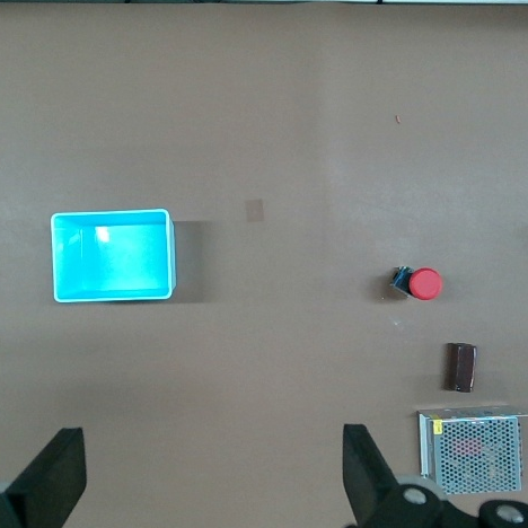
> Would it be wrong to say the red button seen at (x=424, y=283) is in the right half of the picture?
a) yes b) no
b)
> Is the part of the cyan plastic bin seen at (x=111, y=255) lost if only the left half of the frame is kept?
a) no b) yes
a)
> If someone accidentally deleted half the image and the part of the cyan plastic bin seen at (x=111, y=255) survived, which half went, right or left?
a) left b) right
b)
